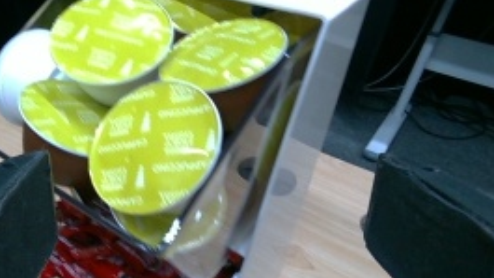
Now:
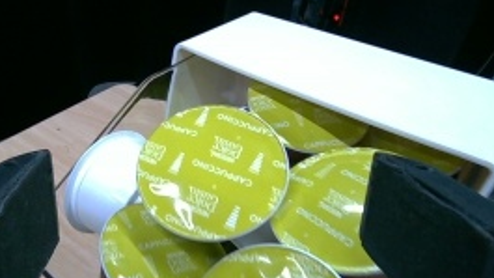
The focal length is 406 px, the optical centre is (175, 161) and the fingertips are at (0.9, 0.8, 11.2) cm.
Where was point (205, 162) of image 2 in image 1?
[105, 30]
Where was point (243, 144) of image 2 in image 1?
[136, 17]
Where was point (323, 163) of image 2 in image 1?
[204, 33]
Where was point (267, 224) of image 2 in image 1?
[155, 72]
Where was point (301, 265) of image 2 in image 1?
[176, 90]
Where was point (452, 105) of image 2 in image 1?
out of view
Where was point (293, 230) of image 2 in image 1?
[174, 73]
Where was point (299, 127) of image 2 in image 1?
[190, 17]
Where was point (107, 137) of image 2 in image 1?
[26, 32]
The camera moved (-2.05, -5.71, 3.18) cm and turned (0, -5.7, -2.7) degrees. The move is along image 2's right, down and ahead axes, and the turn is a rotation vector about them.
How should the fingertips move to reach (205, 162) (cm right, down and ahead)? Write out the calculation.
Match in image 1: (105, 30)
Lens distortion: small
With the camera's turn undone = (105, 30) rotated by (0, 5.7, 2.7) degrees = (152, 29)
Disparity in y = 29 - 162 = -133 px
Pixels from centre = 29 - 161 = -132 px
Depth = (focal length · move down - pixels from centre · move ahead) / disparity = (406 · (-5.71) - (-132) · 3.18) / (-133) = (-2318.26 - (-419.76)) / (-133) = -1898.5 / (-133) = 14.3 cm
Right of the camera = (x - centre x) · depth / focal length = (205 - 175) · 14.3 / 406 = 1.1 cm
Down from the camera = (y - centre y) · depth / focal length = (162 - 161) · 14.3 / 406 = 0.0 cm
From the fingertips = (right, down, depth) - fingertips = (1.1, 0.0, 14.3) - (0.9, 0.8, 11.2) = (0.2, -0.8, 3.1) cm
Between the fingers? no
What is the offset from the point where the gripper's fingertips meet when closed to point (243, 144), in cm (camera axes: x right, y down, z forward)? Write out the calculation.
Match in image 1: (136, 17)
Lens distortion: small
With the camera's turn undone = (136, 17) rotated by (0, 5.7, 2.7) degrees = (183, 17)
Disparity in y = 17 - 144 = -127 px
Pixels from centre = 17 - 161 = -144 px
Depth = (focal length · move down - pixels from centre · move ahead) / disparity = (406 · (-5.71) - (-144) · 3.18) / (-127) = (-2318.26 - (-457.92)) / (-127) = -1860.34 / (-127) = 14.6 cm
Right of the camera = (x - centre x) · depth / focal length = (243 - 175) · 14.6 / 406 = 2.4 cm
Down from the camera = (y - centre y) · depth / focal length = (144 - 161) · 14.6 / 406 = -0.6 cm
From the fingertips = (right, down, depth) - fingertips = (2.4, -0.6, 14.6) - (0.9, 0.8, 11.2) = (1.5, -1.4, 3.4) cm
Between the fingers? no
